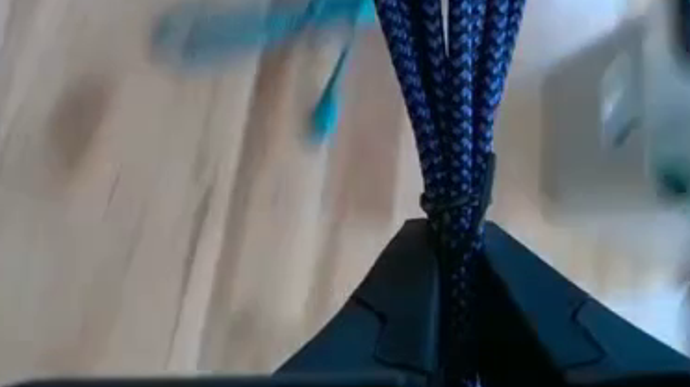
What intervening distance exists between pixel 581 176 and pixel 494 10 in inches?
11.86

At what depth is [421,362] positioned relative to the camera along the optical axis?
61mm

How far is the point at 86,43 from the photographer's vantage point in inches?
9.52

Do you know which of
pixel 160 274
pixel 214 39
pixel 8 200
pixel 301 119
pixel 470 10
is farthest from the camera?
pixel 301 119

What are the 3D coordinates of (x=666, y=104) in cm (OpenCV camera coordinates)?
(25.4, -7.0, 44.8)

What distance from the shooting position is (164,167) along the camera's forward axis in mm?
252

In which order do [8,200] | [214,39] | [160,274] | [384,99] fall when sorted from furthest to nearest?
[384,99] > [214,39] > [160,274] > [8,200]

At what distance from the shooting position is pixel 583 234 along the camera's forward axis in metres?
0.398

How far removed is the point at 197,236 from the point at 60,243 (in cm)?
5.0

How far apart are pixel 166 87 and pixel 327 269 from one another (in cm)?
10.8

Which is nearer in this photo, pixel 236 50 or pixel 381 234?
pixel 236 50

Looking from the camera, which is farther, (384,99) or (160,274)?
(384,99)

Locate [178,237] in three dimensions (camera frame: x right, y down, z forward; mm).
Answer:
(-66, 17, 251)

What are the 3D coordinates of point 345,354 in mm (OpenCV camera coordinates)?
(0, 16, 63)

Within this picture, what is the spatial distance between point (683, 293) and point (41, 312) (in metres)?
0.455

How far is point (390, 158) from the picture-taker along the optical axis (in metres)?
0.321

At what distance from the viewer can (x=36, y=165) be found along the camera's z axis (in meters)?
0.226

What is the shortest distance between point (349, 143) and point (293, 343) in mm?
100

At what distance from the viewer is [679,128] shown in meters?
0.475

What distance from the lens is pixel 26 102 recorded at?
227 millimetres

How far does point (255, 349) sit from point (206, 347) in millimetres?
21

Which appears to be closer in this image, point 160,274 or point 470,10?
point 470,10

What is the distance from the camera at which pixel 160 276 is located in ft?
0.801
